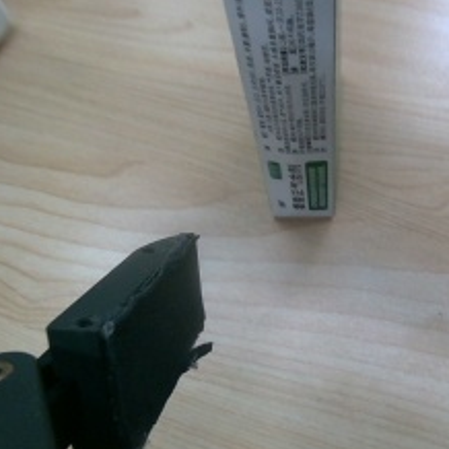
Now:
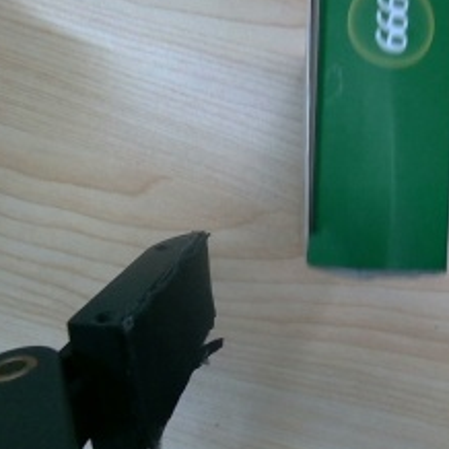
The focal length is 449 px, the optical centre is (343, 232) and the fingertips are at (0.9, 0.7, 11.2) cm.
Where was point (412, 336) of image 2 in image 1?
[411, 326]
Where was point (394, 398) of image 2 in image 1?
[395, 410]
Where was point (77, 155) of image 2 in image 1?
[59, 145]
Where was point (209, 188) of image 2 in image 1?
[182, 171]
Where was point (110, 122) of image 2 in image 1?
[97, 119]
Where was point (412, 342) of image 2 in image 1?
[412, 333]
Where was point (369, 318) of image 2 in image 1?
[355, 302]
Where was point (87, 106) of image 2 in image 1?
[81, 108]
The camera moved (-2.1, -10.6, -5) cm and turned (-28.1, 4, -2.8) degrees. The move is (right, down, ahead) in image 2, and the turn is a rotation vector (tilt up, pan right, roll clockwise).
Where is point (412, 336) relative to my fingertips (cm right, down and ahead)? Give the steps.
Same point in image 1: (411, 326)
Lens distortion: small
Corrected for the turn = (411, 326) rotated by (28.1, -4, 2.8) degrees = (380, 104)
Parallax in y = 104 - 336 = -232 px
Pixels from centre = 104 - 232 = -128 px
Depth = (focal length * move down - pixels from centre * move ahead) / parallax = (449 * (-10.6) - (-128) * (-5)) / (-232) = (-4759.4 - 640) / (-232) = -5399.4 / (-232) = 23.3 cm
Right of the camera = (x - centre x) * depth / focal length = (412 - 343) * 23.3 / 449 = 3.6 cm
Down from the camera = (y - centre y) * depth / focal length = (336 - 232) * 23.3 / 449 = 5.4 cm
From the fingertips = (right, down, depth) - fingertips = (3.6, 5.4, 23.3) - (0.9, 0.7, 11.2) = (2.7, 4.7, 12.1) cm
Between the fingers? no
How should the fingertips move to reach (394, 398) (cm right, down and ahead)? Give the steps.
Same point in image 1: (395, 410)
Lens distortion: small
Corrected for the turn = (395, 410) rotated by (28.1, -4, 2.8) degrees = (358, 182)
Parallax in y = 182 - 398 = -216 px
Pixels from centre = 182 - 232 = -50 px
Depth = (focal length * move down - pixels from centre * move ahead) / parallax = (449 * (-10.6) - (-50) * (-5)) / (-216) = (-4759.4 - 250) / (-216) = -5009.4 / (-216) = 23.2 cm
Right of the camera = (x - centre x) * depth / focal length = (394 - 343) * 23.2 / 449 = 2.6 cm
Down from the camera = (y - centre y) * depth / focal length = (398 - 232) * 23.2 / 449 = 8.6 cm
From the fingertips = (right, down, depth) - fingertips = (2.6, 8.6, 23.2) - (0.9, 0.7, 11.2) = (1.7, 7.9, 12.0) cm
Between the fingers? no
